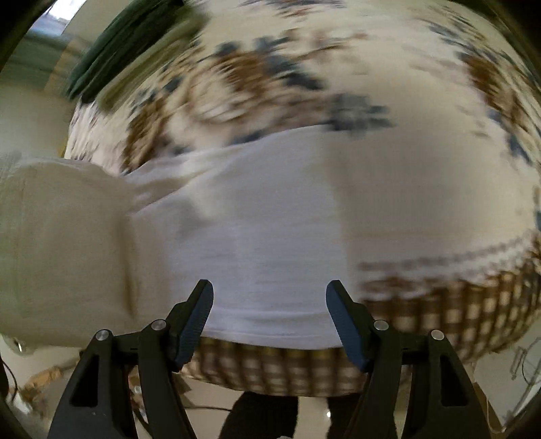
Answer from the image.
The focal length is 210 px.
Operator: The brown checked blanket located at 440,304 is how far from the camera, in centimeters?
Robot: approx. 14.9cm
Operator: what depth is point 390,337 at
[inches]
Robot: approx. 2.4in
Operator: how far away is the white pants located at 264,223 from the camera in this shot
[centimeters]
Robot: approx. 20.6cm
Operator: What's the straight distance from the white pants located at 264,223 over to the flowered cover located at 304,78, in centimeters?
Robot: approx. 17.9cm
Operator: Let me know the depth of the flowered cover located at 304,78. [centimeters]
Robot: approx. 20.1cm
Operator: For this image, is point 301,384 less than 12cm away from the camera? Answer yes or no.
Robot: no
